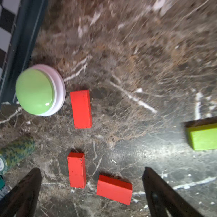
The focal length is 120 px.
From where this photo was taken, how far away is the round green-topped white button near (37, 92)?
A. 20 cm B. 30 cm
A.
What lateral offset do the fingertips have to make up to be aligned with the round green-topped white button near (37, 92)?
A. 9 cm left B. 9 cm right
A.
How much up or down, in end-effector terms, separates the jaws' aim from the round green-topped white button near (37, 92) in cm? Roughly is fine.
2 cm up.
